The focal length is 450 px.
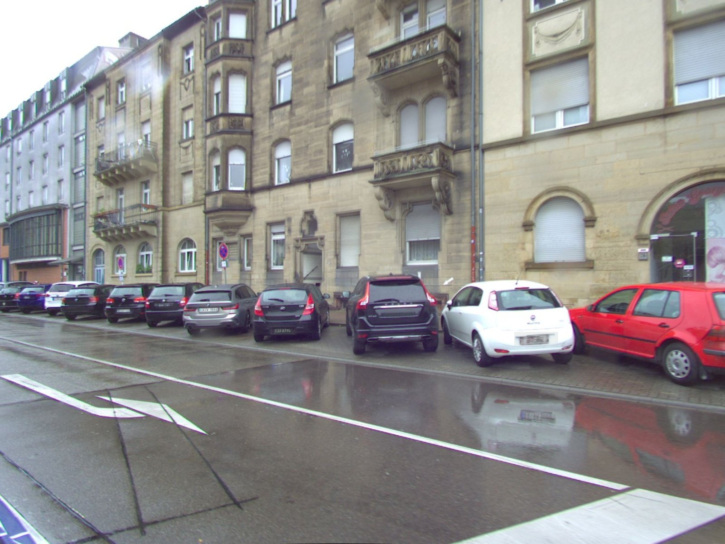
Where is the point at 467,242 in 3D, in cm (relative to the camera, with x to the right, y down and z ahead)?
(339, -92, 1478)

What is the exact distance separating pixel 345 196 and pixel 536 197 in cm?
728

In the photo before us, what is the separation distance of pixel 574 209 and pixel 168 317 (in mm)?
13109

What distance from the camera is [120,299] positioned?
54.6 ft

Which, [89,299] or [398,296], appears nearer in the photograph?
[398,296]

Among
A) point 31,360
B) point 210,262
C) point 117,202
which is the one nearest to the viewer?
point 31,360

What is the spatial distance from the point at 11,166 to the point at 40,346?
4546 cm

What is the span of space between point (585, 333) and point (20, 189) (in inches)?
1993

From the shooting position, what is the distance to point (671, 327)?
6.96 m

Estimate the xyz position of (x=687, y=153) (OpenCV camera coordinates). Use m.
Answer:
(7.91, -2.81, 11.42)

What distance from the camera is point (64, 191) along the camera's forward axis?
3549 centimetres

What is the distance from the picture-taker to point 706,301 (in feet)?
21.6

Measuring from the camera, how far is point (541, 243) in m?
13.6

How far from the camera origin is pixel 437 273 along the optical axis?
15.4m

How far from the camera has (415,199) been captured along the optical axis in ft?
52.4

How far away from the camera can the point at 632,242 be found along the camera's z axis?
39.6ft

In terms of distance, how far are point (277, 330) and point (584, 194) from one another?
9.08 metres

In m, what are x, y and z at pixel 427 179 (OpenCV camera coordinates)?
(2.11, -2.95, 14.94)

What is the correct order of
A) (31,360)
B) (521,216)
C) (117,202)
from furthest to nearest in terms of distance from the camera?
(117,202), (521,216), (31,360)

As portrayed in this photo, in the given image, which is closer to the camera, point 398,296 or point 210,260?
point 398,296

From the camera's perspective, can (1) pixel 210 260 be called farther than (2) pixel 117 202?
No

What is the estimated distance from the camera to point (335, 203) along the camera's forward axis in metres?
18.1

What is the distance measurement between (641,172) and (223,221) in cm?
1673
